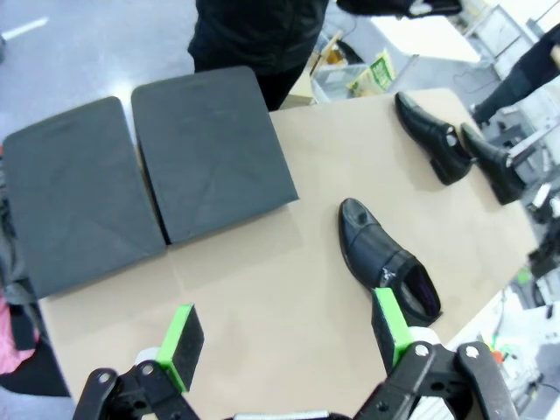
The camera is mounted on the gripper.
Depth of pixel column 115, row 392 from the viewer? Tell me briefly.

Looks like 3.3 in.

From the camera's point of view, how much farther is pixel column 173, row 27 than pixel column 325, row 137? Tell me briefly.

My estimate is 47.1 in.

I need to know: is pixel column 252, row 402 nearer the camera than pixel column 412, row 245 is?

yes

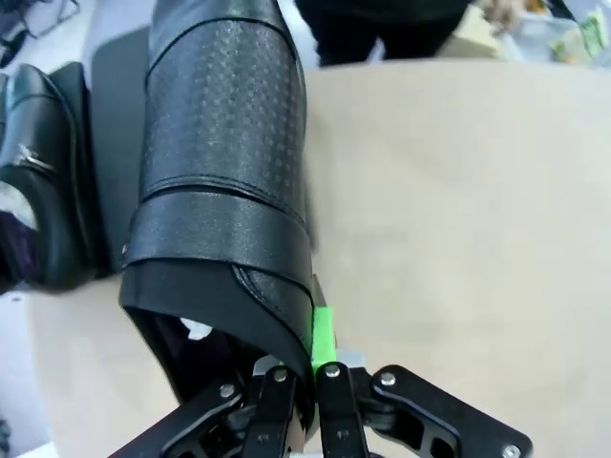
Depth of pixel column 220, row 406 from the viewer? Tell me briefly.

Looks like 3.6 in.

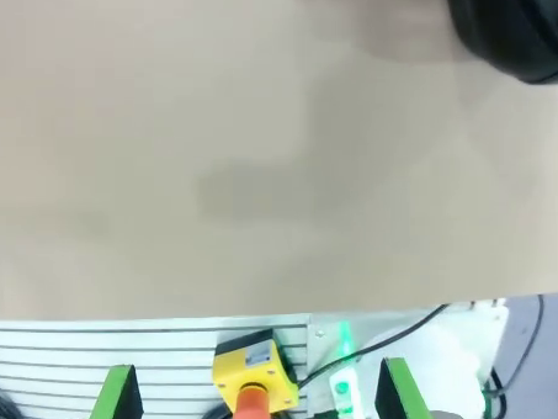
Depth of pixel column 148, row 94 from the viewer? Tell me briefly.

Looks like 9.5 in.

